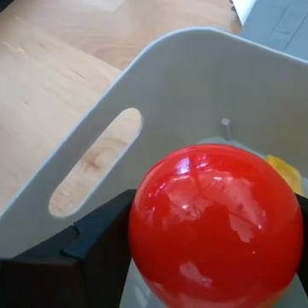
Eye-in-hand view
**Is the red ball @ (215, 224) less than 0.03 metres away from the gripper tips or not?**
No.

